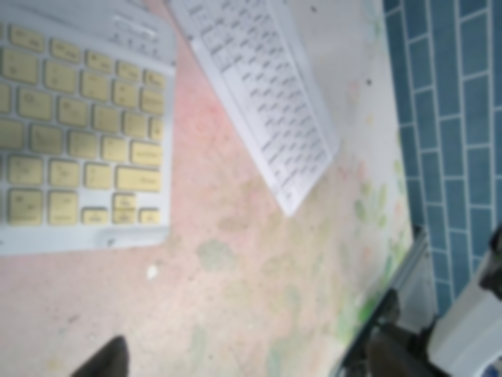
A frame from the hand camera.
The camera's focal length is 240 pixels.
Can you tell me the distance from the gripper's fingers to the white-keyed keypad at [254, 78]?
9.4 in

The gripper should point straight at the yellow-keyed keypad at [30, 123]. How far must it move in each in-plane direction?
left by 4.8 in / up by 2.4 in

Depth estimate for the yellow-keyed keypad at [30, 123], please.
5.4 in

